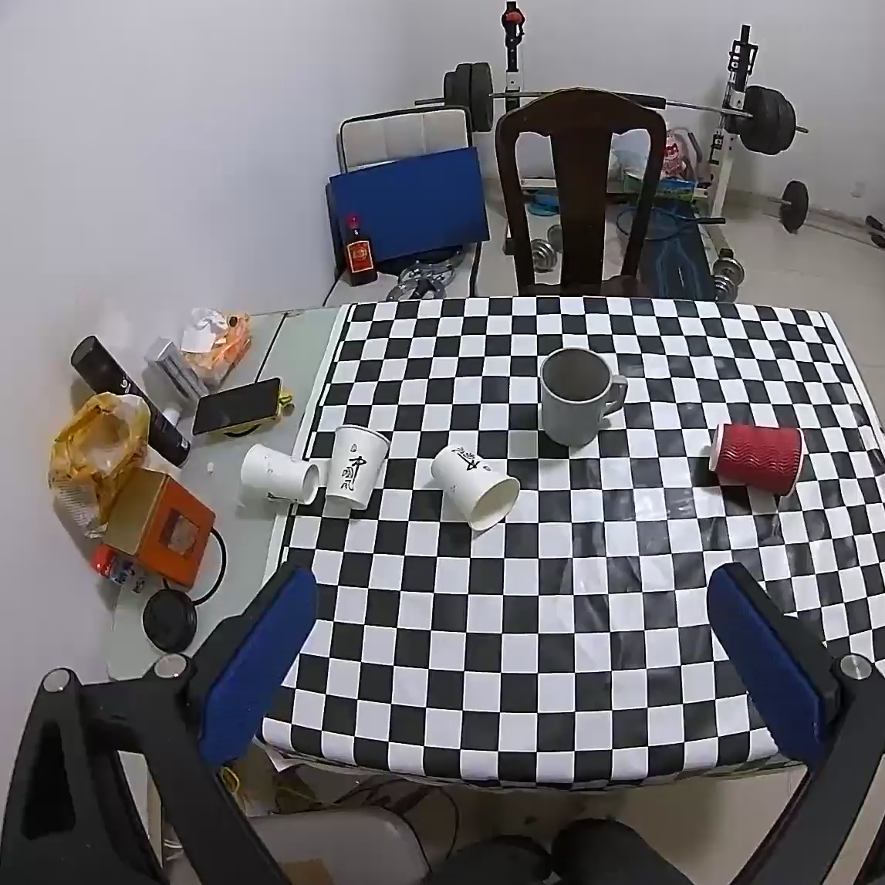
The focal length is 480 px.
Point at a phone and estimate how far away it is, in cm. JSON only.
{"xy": [237, 405], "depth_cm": 63.4}
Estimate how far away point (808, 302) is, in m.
1.78
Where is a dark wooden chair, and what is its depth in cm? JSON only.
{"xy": [580, 197], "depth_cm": 105.5}
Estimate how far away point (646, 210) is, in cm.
109.9
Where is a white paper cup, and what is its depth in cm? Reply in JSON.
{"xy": [476, 484], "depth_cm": 49.5}
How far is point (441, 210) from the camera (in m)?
1.24
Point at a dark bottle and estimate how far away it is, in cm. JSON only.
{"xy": [129, 397], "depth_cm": 44.6}
